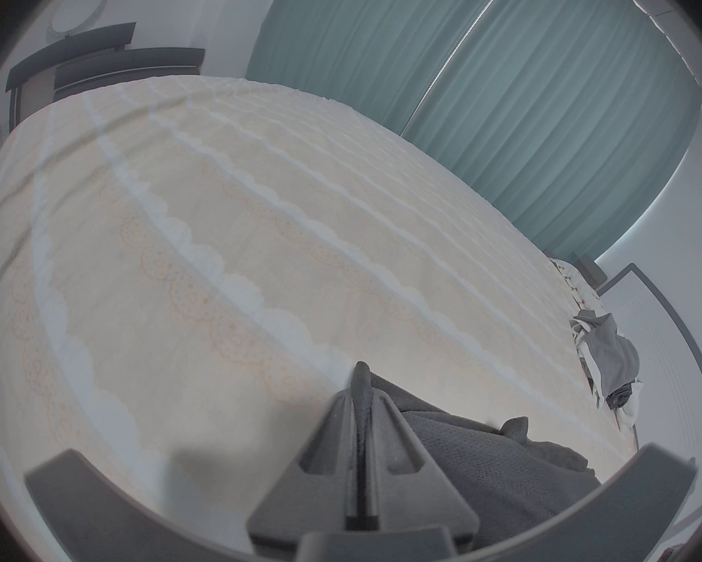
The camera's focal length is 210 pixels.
Along the viewing direction, how far away is point <222, 175> (inches)? 5.7
what is distance between point <222, 175> and point <382, 263>
[inches] 5.8
Camera distance of point <212, 357> (inches)? 2.8
How much more depth does point <484, 292> have than point <300, 376> (inches)? 5.0
How far into the scene is point <312, 97>, counting from the camera (inches)? 29.3
How far from the camera would you say point <382, 263> is (inches)? 6.2
depth of point <357, 372>
[inches] 3.7
Find the real distance, not the image one, between point <212, 357> and point <300, 376>. [inches] 1.5
